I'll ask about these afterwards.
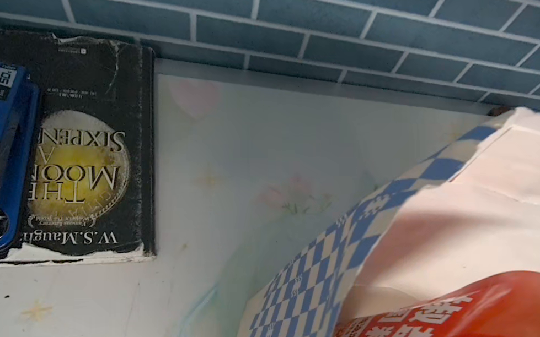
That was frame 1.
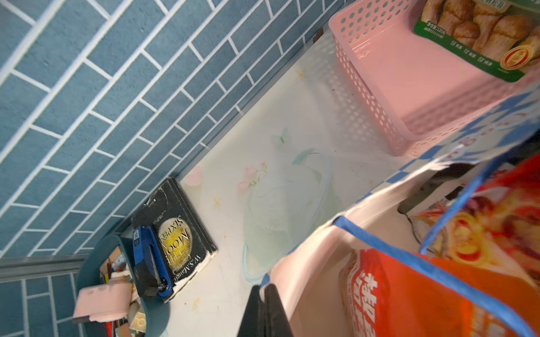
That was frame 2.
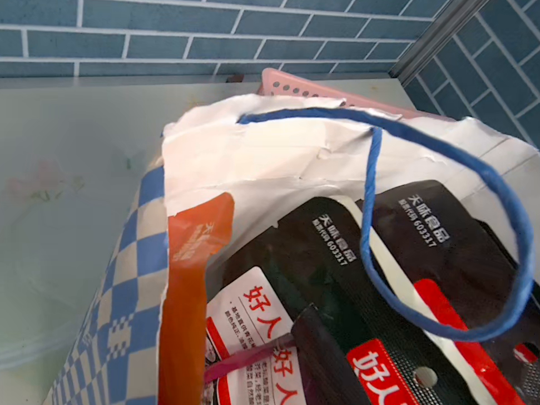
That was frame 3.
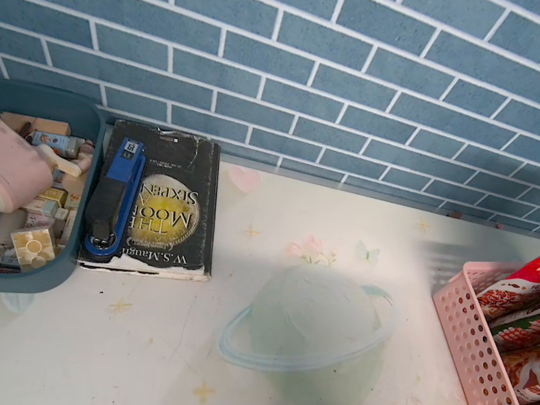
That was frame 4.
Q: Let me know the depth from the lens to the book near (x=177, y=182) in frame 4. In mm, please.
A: 484
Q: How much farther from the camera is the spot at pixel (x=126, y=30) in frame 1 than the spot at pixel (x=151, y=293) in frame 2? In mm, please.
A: 85
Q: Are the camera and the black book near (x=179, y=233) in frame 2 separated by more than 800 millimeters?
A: No
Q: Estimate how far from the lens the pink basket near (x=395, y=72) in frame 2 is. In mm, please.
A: 351
